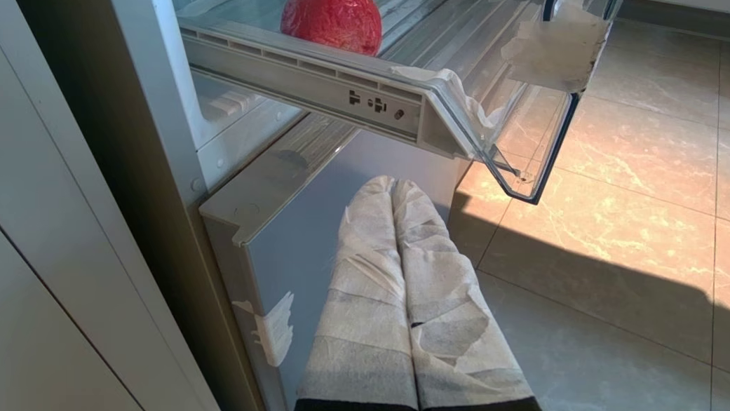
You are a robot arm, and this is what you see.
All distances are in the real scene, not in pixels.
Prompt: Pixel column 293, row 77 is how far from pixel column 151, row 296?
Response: About 220 millimetres apart.

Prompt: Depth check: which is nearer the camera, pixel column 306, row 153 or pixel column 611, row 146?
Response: Should be pixel column 306, row 153.

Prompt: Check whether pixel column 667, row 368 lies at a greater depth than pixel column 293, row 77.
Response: yes

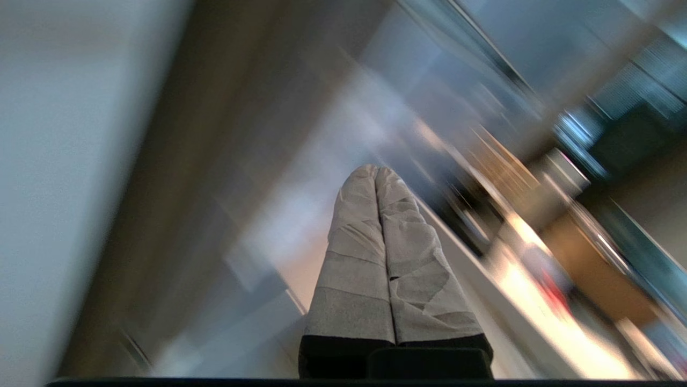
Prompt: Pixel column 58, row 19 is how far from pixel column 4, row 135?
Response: About 71 millimetres apart.

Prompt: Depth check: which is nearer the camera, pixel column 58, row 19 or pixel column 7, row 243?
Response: Should be pixel column 58, row 19.

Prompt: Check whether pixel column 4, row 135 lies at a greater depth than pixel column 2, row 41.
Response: yes

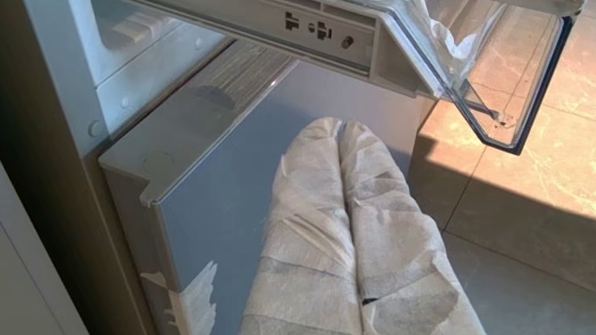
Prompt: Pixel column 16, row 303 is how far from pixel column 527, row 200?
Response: About 1314 millimetres apart.

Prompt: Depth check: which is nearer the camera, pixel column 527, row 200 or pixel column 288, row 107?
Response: Should be pixel column 288, row 107.

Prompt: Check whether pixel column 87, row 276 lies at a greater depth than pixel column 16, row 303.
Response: yes

